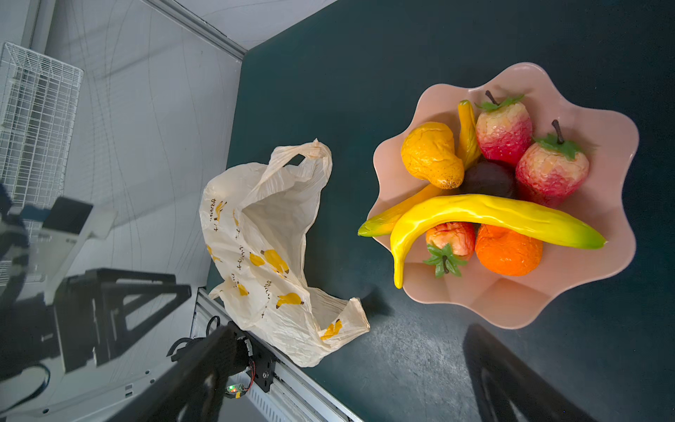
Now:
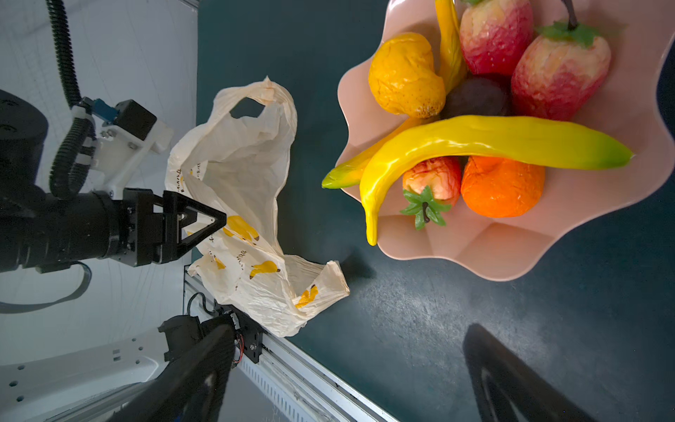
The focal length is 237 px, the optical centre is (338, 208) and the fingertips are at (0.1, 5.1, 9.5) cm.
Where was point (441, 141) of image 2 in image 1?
[461, 211]
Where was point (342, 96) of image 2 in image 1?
[377, 161]
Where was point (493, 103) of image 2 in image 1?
[502, 184]
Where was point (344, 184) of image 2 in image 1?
[376, 234]
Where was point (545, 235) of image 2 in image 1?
[543, 293]
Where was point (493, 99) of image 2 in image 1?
[502, 182]
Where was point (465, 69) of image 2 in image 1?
[479, 152]
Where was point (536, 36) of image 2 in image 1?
[534, 142]
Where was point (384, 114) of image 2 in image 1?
[410, 177]
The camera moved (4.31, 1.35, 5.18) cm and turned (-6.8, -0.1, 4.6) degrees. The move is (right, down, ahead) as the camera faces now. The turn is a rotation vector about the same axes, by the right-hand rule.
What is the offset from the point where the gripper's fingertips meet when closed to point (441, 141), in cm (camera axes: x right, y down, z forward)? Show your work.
In image 1: (461, 211)
Lens distortion: small, but non-square pixels can throw off triangulation
Depth by eye ~ 18.6 cm
Right of the camera ~ 8.0 cm
Down from the camera ~ -4.9 cm
Offset = (right, down, depth) - fingertips = (8.0, -4.9, 18.6) - (0.1, 5.1, 9.5) = (7.9, -10.0, 9.1) cm
Between the fingers? no
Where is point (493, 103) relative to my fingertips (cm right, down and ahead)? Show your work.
In image 1: (502, 184)
Lens distortion: small, but non-square pixels can throw off triangulation
Depth by eye ~ 19.0 cm
Right of the camera ~ 12.4 cm
Down from the camera ~ -7.9 cm
Offset = (right, down, depth) - fingertips = (12.4, -7.9, 19.0) - (0.1, 5.1, 9.5) = (12.3, -13.0, 9.5) cm
Between the fingers? no
